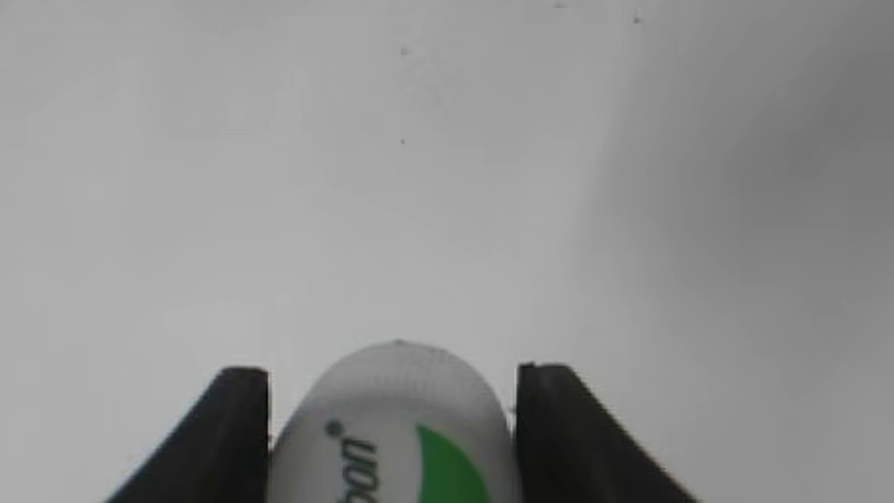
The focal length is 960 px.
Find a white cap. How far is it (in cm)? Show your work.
Position in the image: (392, 488)
Edge pixels: (268, 490), (519, 490)
Apparent span = 519 - 268 = 251 px
True span: about 2.8 cm
Depth = focal length * true span / apparent span = 960 * 2.8 / 251 = 10.7 cm
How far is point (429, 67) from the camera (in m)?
0.165
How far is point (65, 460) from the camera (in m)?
0.187
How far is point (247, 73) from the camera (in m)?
0.166
